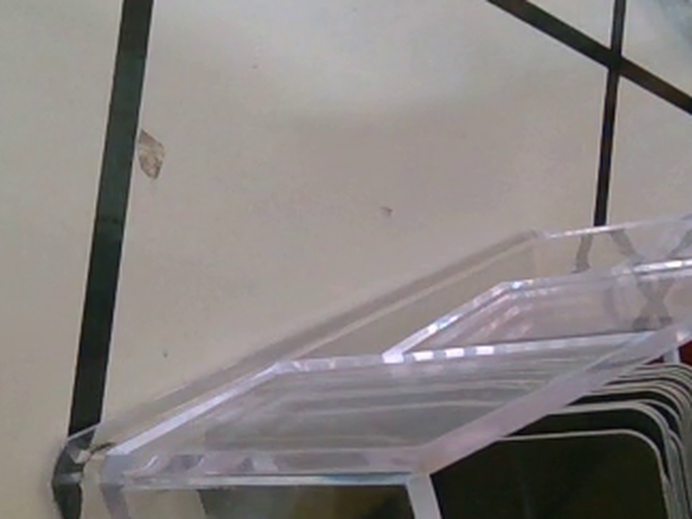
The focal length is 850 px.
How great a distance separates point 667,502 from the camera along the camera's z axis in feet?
0.25

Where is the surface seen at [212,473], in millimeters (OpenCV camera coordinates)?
(-14, 22, 86)

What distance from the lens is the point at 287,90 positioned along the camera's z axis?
123 mm

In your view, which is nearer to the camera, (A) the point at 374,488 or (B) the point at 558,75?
(A) the point at 374,488

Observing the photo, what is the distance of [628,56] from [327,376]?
0.11m

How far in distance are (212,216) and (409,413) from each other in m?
0.04

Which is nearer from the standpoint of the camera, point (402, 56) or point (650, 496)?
point (650, 496)

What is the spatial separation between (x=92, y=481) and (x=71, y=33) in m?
0.05

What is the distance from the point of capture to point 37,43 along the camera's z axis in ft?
0.33

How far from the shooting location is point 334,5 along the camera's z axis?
0.423 feet

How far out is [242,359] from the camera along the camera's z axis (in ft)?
0.38

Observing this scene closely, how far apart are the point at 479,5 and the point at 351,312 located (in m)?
0.06

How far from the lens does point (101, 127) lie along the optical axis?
10.5 centimetres

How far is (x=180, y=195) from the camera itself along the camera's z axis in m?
0.11

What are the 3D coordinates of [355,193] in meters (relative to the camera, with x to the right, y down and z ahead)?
(0.001, -0.010, 0.130)

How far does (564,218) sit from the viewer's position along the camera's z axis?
0.16 m

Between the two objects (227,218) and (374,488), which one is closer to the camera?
(374,488)
